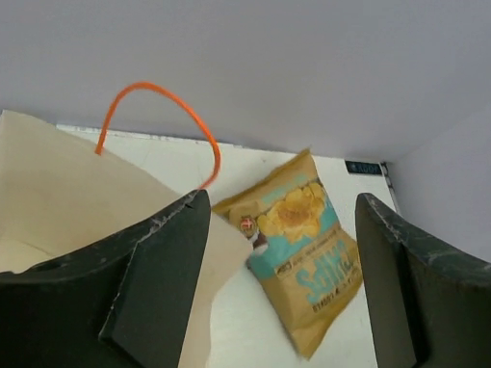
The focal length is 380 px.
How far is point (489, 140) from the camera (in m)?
0.743
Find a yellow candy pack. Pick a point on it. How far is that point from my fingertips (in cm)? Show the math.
Where the fingertips would meet: at (280, 200), depth ≈ 14.9 cm
Yellow candy pack: at (304, 259), depth ≈ 57.3 cm
Forward = object depth - fingertip depth = 57.3 - 14.9 = 42.4 cm
Right of the fingertips ≈ 2.1 cm
Down from the fingertips ≈ 13.7 cm
Distance = sqrt(forward^2 + right^2 + down^2) = sqrt(42.4^2 + 2.1^2 + 13.7^2) = 44.6 cm
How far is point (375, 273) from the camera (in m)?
0.111
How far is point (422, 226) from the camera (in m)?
0.851
